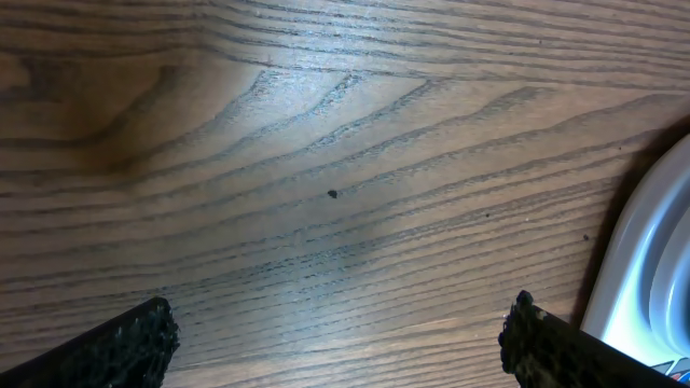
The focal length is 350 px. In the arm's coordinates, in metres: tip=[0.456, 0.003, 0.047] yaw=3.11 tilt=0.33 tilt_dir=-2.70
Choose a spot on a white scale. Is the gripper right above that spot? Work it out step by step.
White scale: at (638, 308)
Going straight down, the gripper lands at: (306, 237)
Offset right in the image ≈ 0.189 m
Offset up in the image ≈ -0.061 m
Image right, in the arm's axes = (cos(yaw), sin(yaw)) = (cos(3.11), sin(3.11)) = (-1.000, 0.032)
Image up, in the arm's axes = (-sin(yaw), cos(yaw)) = (-0.032, -1.000)
Move = offset right · image right + offset up · image up = 0.189 · (-1.000, 0.032) + (-0.061) · (-0.032, -1.000) = (-0.187, 0.067) m
Goal = tip + move = (0.456, 0.003) + (-0.187, 0.067) = (0.269, 0.070) m
Distance to move = √((-0.187)² + 0.067²) = 0.199 m
Lined up (within 0.02 m)? 0.199 ≥ 0.02, so no
